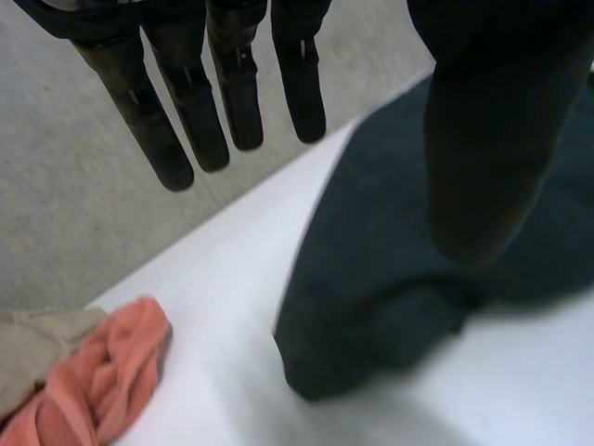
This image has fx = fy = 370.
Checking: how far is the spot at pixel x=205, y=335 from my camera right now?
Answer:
It's 361 millimeters away.
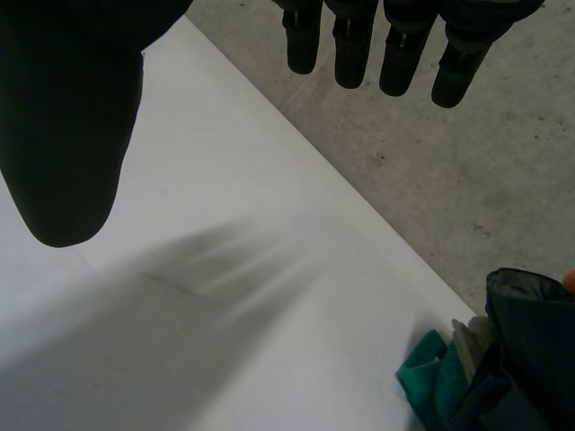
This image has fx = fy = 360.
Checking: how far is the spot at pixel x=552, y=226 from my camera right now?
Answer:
It's 551 millimeters away.
